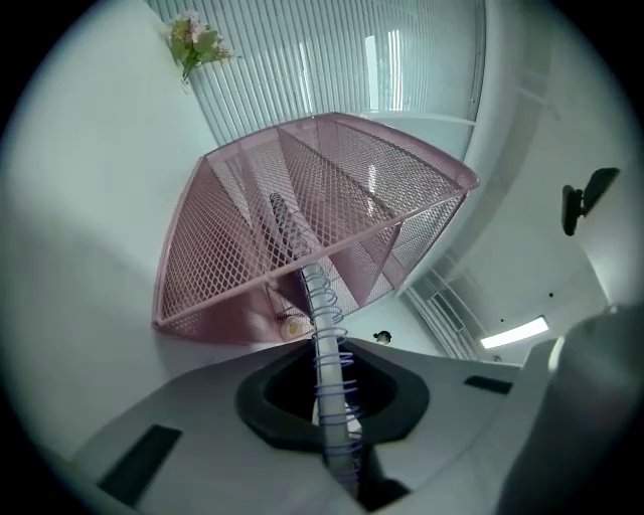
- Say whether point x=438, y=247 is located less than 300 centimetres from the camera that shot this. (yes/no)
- Yes
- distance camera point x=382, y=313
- 318 centimetres
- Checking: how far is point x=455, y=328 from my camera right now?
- 222 centimetres
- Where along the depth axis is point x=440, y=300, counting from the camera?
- 255 centimetres
